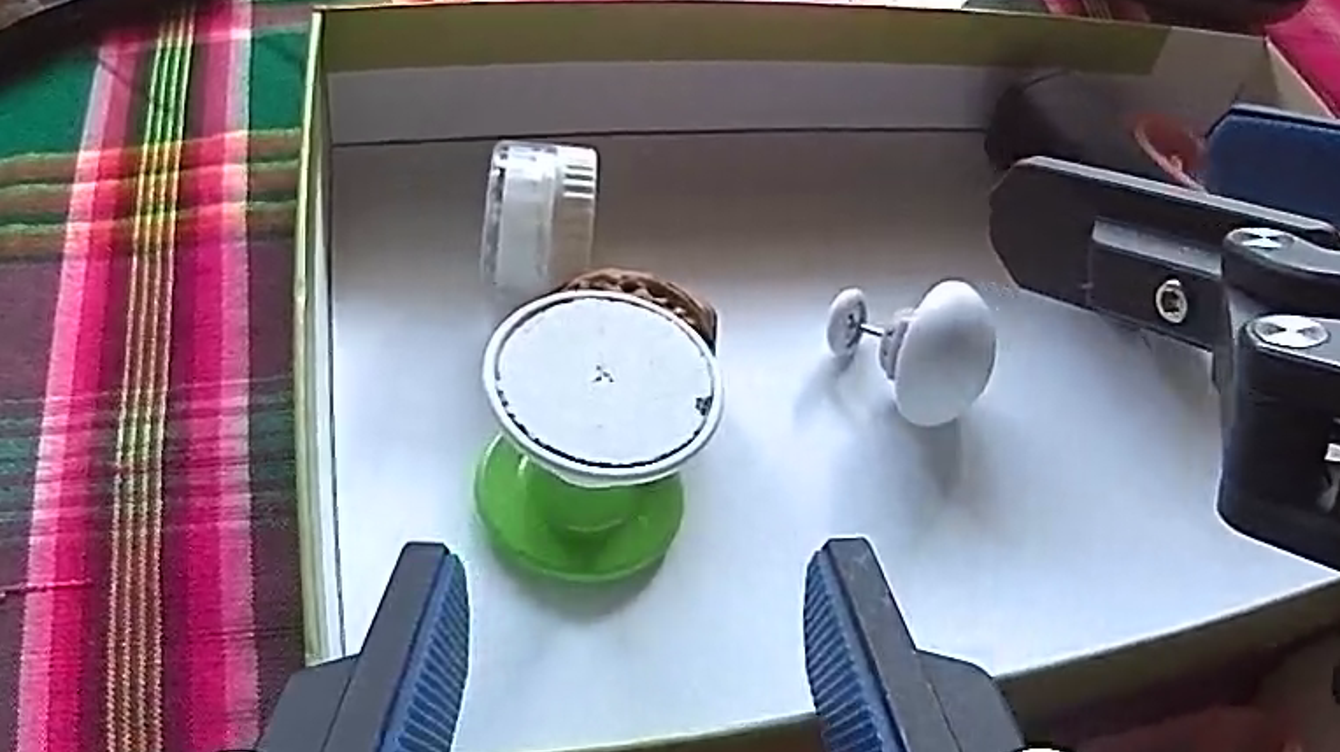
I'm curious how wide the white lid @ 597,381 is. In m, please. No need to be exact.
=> 0.03 metres
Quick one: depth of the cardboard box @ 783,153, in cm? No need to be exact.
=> 24 centimetres
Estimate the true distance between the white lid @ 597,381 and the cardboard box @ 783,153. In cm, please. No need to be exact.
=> 11 centimetres
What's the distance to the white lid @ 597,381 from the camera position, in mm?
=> 151 millimetres
